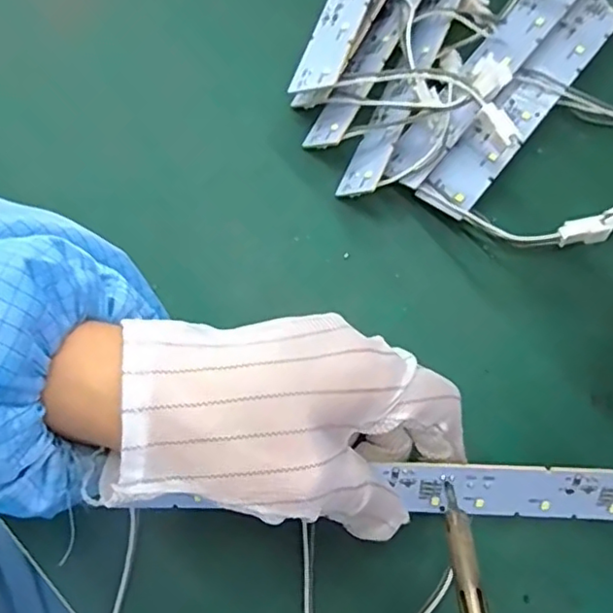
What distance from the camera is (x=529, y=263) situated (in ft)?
0.897

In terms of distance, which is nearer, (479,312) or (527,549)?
(527,549)

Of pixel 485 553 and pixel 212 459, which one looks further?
pixel 485 553

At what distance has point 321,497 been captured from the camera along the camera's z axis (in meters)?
0.186

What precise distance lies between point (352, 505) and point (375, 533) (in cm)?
2.9

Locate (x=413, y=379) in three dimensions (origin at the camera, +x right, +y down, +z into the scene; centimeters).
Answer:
(3.6, 2.5, 20.5)

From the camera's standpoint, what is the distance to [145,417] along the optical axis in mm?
175

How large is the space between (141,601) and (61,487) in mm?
77

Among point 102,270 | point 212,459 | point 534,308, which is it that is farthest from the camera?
point 534,308

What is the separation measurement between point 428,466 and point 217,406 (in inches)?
3.50

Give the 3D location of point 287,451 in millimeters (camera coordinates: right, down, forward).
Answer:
(-6, 43, 179)

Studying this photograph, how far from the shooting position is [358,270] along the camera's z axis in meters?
0.274

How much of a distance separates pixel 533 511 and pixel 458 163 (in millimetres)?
151

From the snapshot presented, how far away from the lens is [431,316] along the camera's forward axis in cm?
26.8

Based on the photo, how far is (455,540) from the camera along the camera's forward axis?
20.3 cm

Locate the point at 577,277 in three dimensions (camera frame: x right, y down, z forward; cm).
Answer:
(11.7, -1.2, 26.9)

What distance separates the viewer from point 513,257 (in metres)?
0.275

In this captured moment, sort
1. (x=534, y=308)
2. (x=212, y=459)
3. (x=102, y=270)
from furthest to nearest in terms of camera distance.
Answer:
(x=534, y=308) → (x=102, y=270) → (x=212, y=459)

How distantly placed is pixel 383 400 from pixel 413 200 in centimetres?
11.7

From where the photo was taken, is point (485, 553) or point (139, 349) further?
point (485, 553)

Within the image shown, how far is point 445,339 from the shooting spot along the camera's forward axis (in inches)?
10.45

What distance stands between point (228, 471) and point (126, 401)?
0.036 m

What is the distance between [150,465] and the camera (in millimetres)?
176
